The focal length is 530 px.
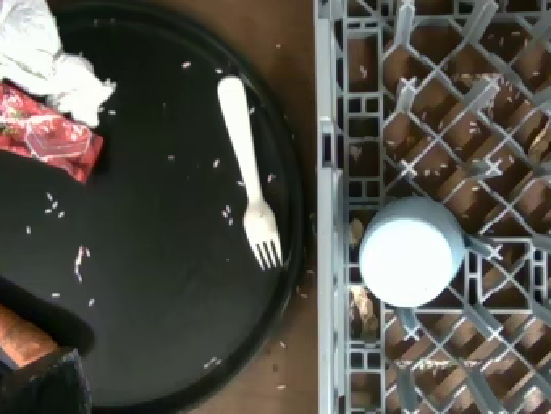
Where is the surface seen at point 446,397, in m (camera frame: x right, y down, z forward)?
(0.135, 0.149, 0.405)

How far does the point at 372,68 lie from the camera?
41.7 centimetres

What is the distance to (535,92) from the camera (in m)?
0.378

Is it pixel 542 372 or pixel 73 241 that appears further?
pixel 73 241

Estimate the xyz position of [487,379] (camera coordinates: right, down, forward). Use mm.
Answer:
(168, 137, 406)

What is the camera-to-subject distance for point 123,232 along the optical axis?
460 millimetres

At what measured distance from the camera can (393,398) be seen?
1.361 ft

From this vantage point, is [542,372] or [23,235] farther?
[23,235]

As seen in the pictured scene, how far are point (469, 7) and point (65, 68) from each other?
335 mm

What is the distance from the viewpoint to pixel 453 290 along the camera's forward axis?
397mm

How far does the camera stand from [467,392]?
40.8 cm

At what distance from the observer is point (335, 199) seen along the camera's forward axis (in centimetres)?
34.6

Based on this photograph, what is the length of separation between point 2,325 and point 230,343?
7.45 inches

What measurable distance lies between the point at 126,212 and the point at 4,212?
113 mm

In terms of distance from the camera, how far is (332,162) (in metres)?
0.339

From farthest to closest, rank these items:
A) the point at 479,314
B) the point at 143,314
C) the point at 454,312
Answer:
the point at 143,314 > the point at 454,312 > the point at 479,314

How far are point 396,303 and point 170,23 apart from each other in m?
0.294

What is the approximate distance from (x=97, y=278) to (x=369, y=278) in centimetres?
25.1

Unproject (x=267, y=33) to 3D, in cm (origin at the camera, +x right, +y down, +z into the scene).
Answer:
(-0.6, -14.6, 43.9)

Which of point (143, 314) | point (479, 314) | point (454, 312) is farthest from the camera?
point (143, 314)

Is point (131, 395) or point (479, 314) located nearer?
point (479, 314)

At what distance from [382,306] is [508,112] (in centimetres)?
18.3

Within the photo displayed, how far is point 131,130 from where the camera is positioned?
45.8cm
